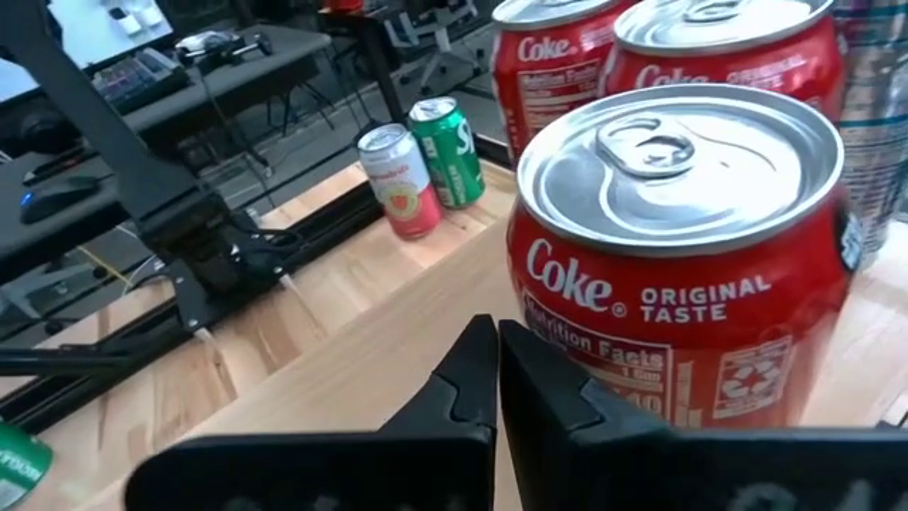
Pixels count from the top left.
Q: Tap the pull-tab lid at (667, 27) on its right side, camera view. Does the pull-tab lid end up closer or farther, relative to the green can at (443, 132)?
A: Closer
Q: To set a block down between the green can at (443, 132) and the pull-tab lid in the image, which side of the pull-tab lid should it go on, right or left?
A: Left
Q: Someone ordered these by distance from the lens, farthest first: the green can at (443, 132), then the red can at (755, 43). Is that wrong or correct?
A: Correct
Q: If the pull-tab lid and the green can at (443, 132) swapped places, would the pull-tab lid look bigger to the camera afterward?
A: No
